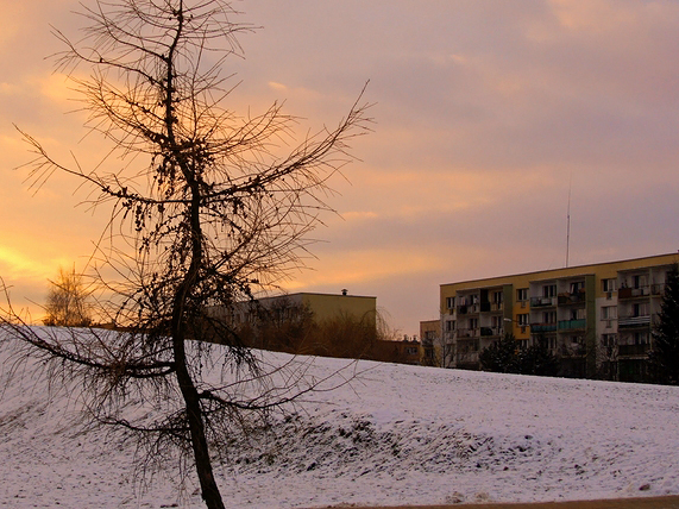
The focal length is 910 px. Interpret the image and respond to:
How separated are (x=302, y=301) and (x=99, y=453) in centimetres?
1222

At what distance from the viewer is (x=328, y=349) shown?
30.7 ft

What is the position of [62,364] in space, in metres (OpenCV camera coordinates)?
(-2.70, 1.07, 8.73)

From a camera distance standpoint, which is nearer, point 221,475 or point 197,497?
point 197,497

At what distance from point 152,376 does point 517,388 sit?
2031 cm

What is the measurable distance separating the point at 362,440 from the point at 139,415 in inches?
308

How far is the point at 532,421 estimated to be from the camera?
20880mm

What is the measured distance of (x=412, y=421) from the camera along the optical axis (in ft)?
68.2

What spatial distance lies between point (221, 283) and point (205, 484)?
1.97 meters

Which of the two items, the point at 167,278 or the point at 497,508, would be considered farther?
the point at 497,508

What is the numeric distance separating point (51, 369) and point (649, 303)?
72265 mm

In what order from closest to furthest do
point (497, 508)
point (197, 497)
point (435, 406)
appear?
point (497, 508)
point (197, 497)
point (435, 406)

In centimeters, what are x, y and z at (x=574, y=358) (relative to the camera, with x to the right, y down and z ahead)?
(1873, 830, 7489)

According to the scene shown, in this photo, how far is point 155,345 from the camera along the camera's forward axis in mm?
8739

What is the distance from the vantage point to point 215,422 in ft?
29.6

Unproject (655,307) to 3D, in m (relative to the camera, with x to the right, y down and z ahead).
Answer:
(25.05, 4.19, 74.91)

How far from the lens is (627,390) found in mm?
26950

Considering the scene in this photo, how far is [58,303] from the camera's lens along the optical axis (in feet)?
27.9

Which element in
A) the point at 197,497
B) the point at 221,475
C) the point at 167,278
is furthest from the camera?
the point at 221,475

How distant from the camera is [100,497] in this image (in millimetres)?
15784

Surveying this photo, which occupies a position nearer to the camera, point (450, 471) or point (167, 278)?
point (167, 278)

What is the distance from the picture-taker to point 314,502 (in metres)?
14.5

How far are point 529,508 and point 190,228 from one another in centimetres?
653
